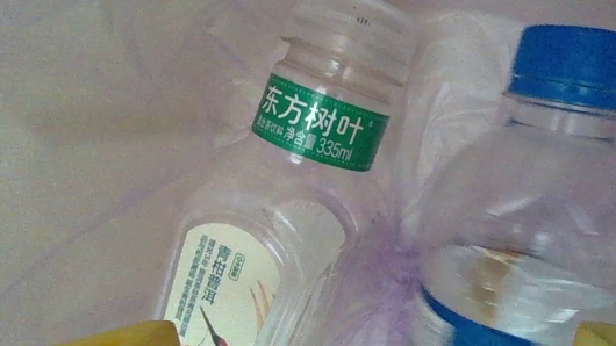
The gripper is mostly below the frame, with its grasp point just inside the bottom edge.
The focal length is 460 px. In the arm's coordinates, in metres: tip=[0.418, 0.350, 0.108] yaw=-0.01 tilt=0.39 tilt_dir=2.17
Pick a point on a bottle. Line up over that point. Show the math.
Bottle: at (291, 192)
Going straight down, the gripper lands at: (426, 234)
Offset right in the image ≈ -0.035 m
Offset up in the image ≈ 0.024 m
Image right, in the arm's axes = (cos(yaw), sin(yaw)) = (cos(-0.01), sin(-0.01)) = (1.000, -0.010)
Image up, in the arm's axes = (-sin(yaw), cos(yaw)) = (0.010, 1.000)
Move = offset right * image right + offset up * image up = -0.035 * (1.000, -0.010) + 0.024 * (0.010, 1.000) = (-0.035, 0.024) m
Goal = tip + move = (0.418, 0.350) + (-0.035, 0.024) = (0.383, 0.374) m
Distance to move = sqrt((-0.035)^2 + 0.024^2) = 0.042 m
Lined up to begin with (within 0.02 m)? 0.042 >= 0.02, so no
